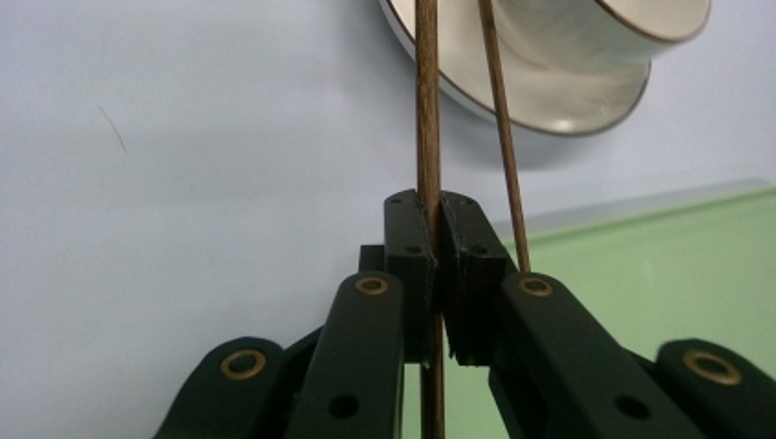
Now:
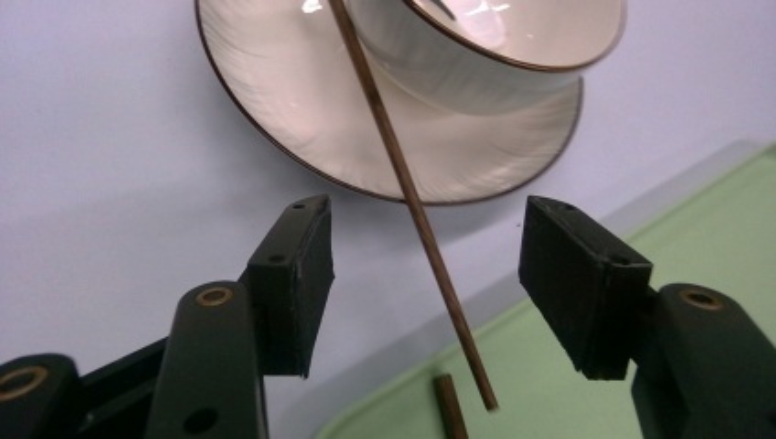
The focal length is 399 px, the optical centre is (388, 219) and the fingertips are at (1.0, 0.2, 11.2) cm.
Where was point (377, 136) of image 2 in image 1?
[483, 53]
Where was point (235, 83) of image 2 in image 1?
out of view
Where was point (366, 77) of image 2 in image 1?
[486, 4]
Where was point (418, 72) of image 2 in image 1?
[533, 10]
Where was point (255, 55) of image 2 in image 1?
out of view
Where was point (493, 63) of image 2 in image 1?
[601, 13]
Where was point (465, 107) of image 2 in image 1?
[558, 53]
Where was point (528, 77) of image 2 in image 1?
[622, 36]
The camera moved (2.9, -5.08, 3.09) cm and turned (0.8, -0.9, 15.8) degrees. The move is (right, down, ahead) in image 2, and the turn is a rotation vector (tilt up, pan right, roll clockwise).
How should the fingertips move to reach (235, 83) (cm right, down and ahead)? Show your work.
Match in image 1: out of view, so can't triangulate
Depth ≈ 15.5 cm
Right of the camera = (x - centre x) · depth / focal length = (235 - 388) · 15.5 / 399 = -5.9 cm
Down from the camera = (y - centre y) · depth / focal length = (83 - 219) · 15.5 / 399 = -5.3 cm
From the fingertips = (right, down, depth) - fingertips = (-5.9, -5.3, 15.5) - (1.0, 0.2, 11.2) = (-6.9, -5.5, 4.3) cm
If I closed now, would that point be between the fingertips? no
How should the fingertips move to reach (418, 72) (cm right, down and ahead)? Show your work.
Match in image 1: (533, 10)
Lens distortion: small
Corrected for the turn = (533, 10) rotated by (-0.8, 0.9, -15.8) degrees = (477, -16)
Parallax in y = -16 - 72 = -88 px
Pixels from centre = -16 - 219 = -235 px
Depth = (focal length · move down - pixels from centre · move ahead) / parallax = (399 · (-5.08) - (-235) · 3.09) / (-88) = (-2026.92 - (-726.15)) / (-88) = -1300.77 / (-88) = 14.8 cm
Right of the camera = (x - centre x) · depth / focal length = (418 - 388) · 14.8 / 399 = 1.1 cm
Down from the camera = (y - centre y) · depth / focal length = (72 - 219) · 14.8 / 399 = -5.5 cm
From the fingertips = (right, down, depth) - fingertips = (1.1, -5.5, 14.8) - (1.0, 0.2, 11.2) = (0.1, -5.7, 3.6) cm
If I closed now, would that point be between the fingertips? no
